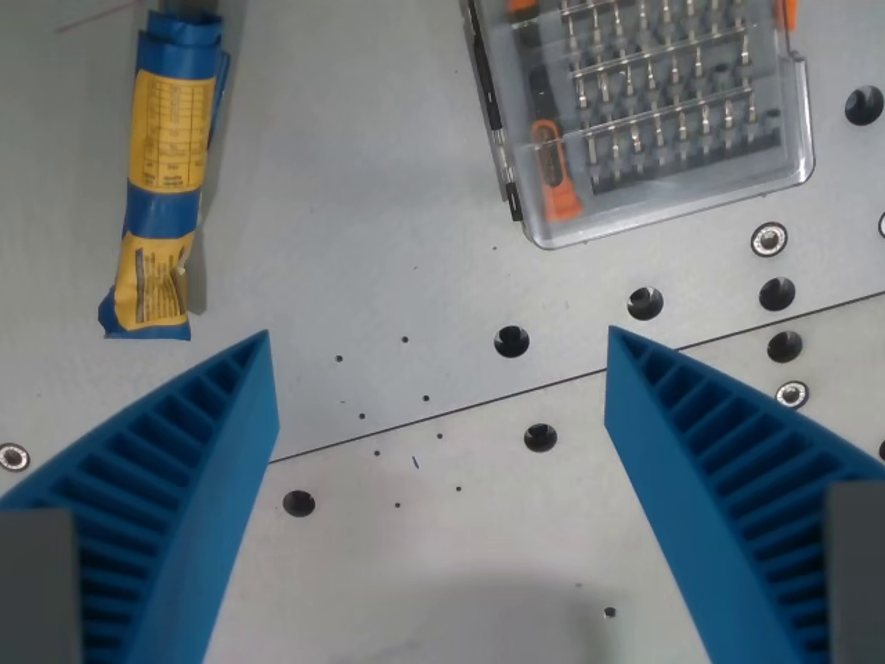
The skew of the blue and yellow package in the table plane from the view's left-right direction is 76°.
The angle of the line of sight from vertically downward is 25°.
